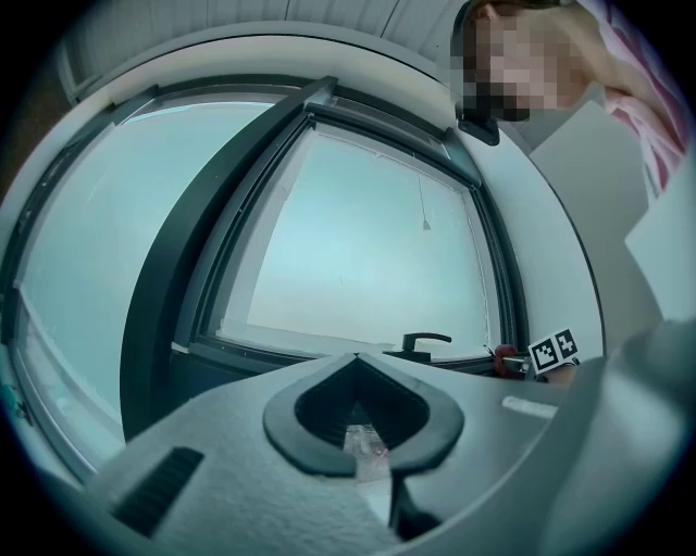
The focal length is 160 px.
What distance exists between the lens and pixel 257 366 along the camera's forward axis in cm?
19.8

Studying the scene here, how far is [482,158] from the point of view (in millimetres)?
633

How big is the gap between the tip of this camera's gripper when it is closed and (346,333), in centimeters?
22.9

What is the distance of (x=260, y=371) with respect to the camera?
0.643 feet

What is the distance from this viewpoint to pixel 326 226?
1.295 feet

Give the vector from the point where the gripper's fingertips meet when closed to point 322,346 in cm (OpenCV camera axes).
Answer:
(-6.3, 8.4, 19.7)

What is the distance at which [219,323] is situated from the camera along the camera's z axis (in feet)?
0.818

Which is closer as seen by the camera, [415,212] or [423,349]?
[423,349]

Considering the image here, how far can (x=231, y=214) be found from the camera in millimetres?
248

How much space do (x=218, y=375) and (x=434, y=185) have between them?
0.902m

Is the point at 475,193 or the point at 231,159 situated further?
the point at 475,193

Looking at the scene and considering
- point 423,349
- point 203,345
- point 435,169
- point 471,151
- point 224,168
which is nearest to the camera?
point 203,345

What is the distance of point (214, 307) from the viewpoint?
0.229 meters

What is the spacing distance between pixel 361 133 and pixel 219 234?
585mm

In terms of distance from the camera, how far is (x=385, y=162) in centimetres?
56.5

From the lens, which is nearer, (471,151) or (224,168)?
(224,168)

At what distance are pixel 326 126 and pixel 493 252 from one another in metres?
0.786

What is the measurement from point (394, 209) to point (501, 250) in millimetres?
455

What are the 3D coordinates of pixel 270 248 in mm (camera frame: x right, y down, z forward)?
(-175, -65, 337)

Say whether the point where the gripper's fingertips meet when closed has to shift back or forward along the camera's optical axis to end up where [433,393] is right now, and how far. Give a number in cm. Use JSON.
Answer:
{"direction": "back", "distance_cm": 5.0}

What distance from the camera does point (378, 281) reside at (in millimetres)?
390

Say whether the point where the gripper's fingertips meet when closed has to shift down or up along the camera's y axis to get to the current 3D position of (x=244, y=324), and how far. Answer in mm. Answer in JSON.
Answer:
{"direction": "down", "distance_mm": 36}

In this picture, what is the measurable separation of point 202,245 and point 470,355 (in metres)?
0.702

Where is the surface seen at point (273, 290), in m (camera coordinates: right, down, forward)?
(-0.155, 0.026, 0.313)

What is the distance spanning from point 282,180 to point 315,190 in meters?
0.099

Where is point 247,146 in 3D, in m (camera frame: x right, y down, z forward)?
(-0.229, -0.294, 0.272)

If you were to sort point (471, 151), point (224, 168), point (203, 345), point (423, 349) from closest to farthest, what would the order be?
point (203, 345) → point (224, 168) → point (423, 349) → point (471, 151)
